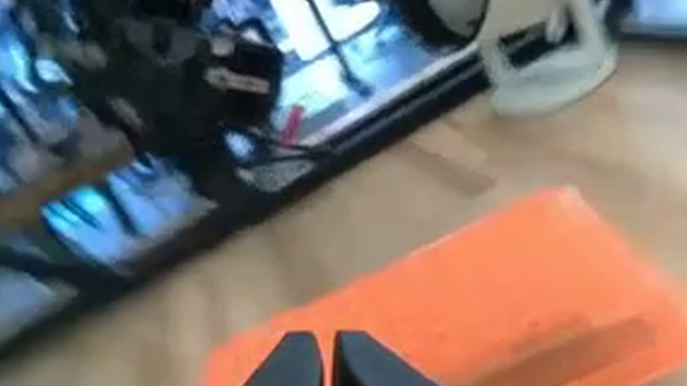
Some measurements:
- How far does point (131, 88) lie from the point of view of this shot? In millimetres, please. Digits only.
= 565
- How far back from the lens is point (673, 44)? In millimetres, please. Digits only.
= 667
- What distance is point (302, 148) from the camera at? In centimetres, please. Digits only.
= 81.9
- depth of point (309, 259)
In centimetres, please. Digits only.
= 61.8
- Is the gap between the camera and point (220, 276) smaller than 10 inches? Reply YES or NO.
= NO
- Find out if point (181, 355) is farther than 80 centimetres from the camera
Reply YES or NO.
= NO
